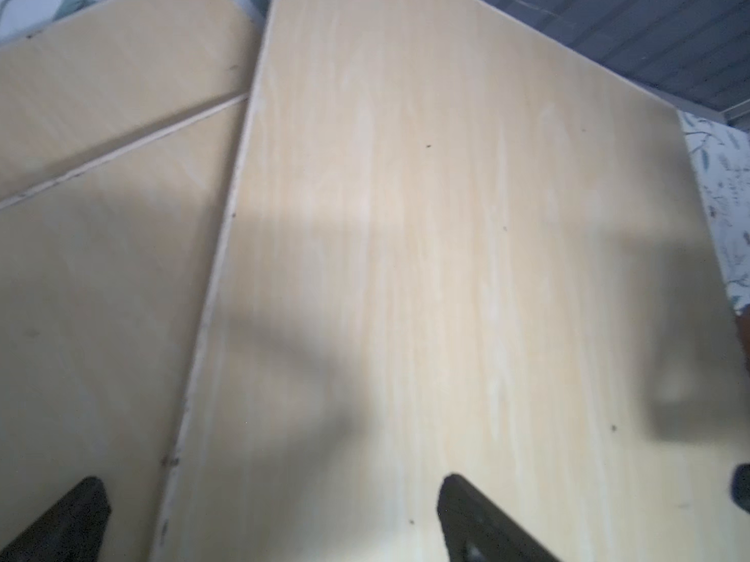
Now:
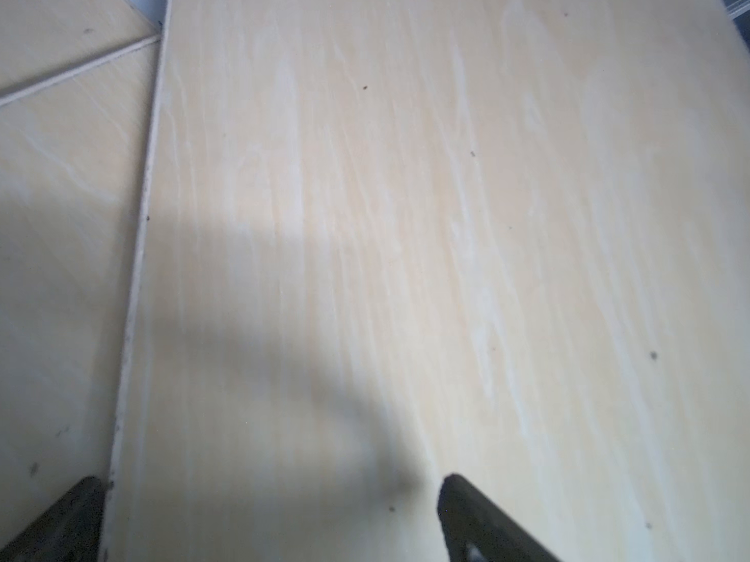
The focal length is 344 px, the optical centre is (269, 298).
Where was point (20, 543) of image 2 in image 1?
on the gripper
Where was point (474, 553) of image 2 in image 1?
on the gripper
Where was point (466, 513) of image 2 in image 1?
on the gripper
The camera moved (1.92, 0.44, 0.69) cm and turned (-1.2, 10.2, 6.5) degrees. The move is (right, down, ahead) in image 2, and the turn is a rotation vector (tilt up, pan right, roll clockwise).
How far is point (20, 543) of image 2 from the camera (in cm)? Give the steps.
Match in image 1: it moves with the camera, so can't triangulate
Estimated depth ≈ 7.0 cm
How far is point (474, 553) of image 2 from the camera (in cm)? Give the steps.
Match in image 1: it moves with the camera, so can't triangulate
Estimated depth ≈ 8.1 cm
